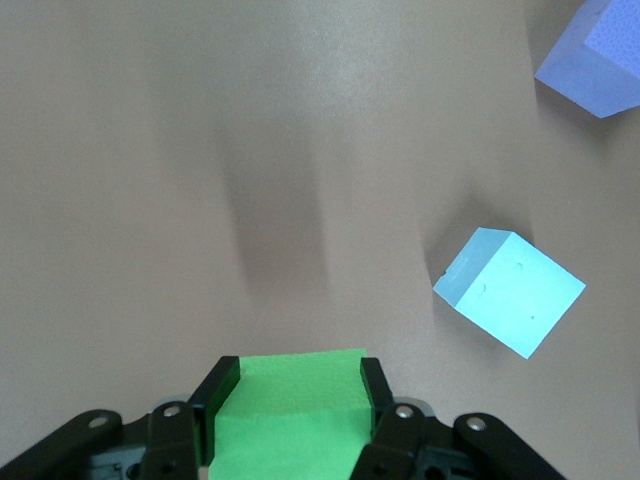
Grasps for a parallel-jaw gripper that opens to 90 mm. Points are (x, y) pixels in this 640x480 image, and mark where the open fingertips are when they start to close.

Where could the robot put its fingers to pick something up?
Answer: [[498, 347], [510, 224]]

